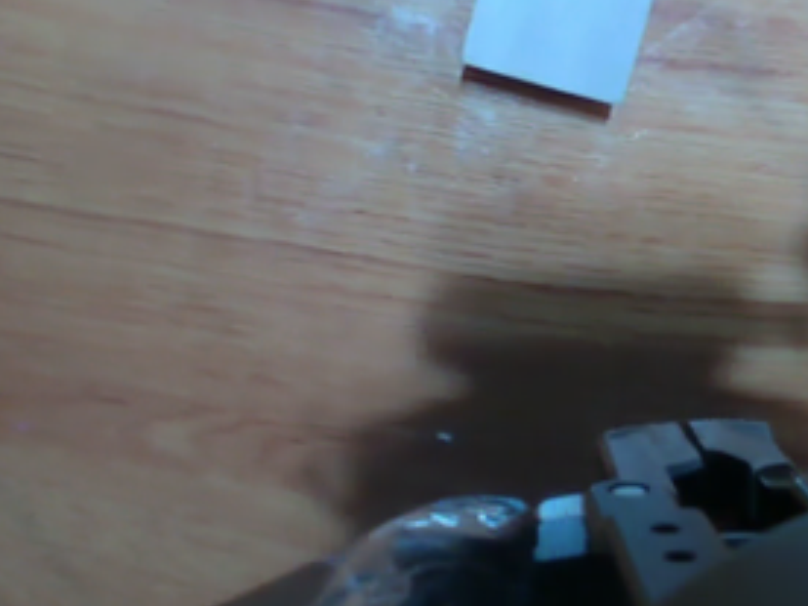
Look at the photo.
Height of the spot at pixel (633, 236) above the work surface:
0.0 cm
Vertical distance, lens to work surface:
42.6 cm
